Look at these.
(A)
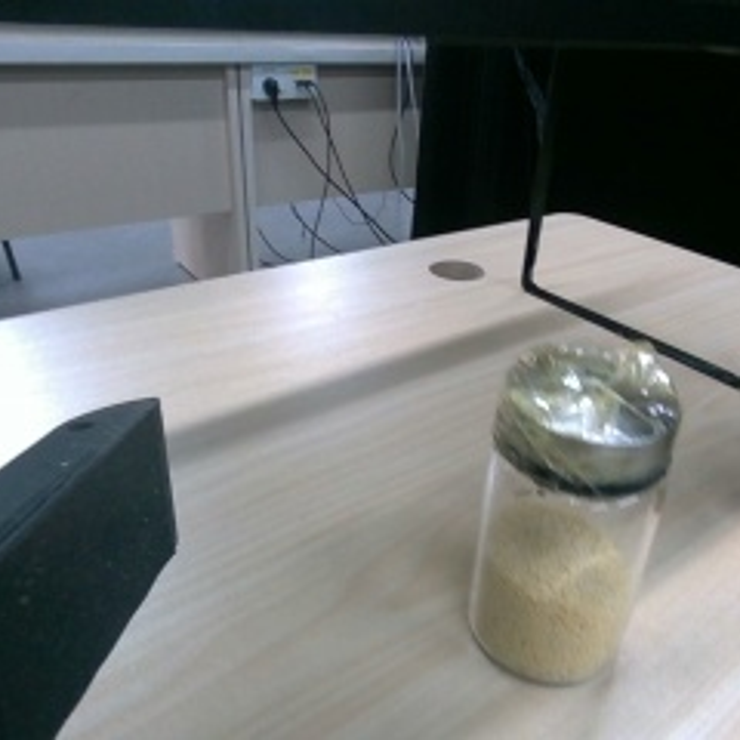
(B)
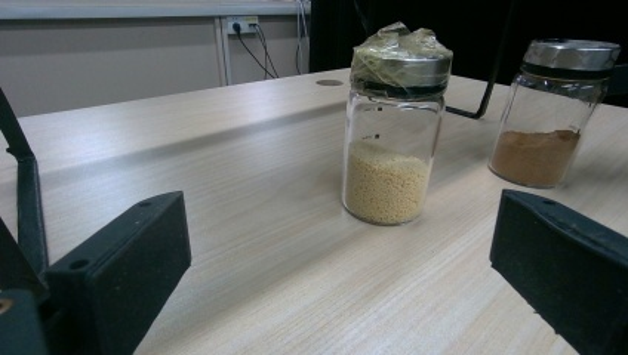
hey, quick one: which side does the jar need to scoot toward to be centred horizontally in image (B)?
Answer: left
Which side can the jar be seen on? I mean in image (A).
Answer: right
